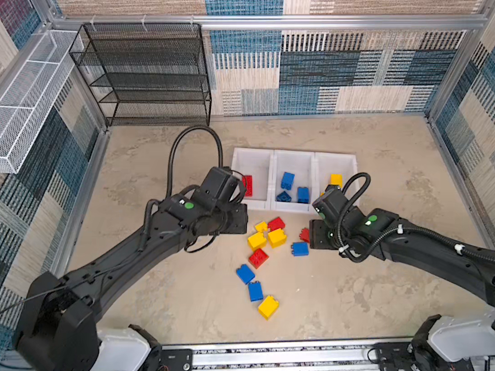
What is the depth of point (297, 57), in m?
1.086
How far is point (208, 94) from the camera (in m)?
1.138
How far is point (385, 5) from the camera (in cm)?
95.0
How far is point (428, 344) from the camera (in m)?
0.645
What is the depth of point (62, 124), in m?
1.020
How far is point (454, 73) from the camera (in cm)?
110.4
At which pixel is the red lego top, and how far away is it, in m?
(277, 223), 0.952 m
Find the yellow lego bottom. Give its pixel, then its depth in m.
(269, 306), 0.810 m
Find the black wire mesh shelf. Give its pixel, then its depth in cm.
(135, 74), 111.3 cm
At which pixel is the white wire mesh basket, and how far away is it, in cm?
(3, 144), 71.2 cm
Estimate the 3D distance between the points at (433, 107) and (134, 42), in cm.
102.7
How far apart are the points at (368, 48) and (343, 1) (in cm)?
18.8
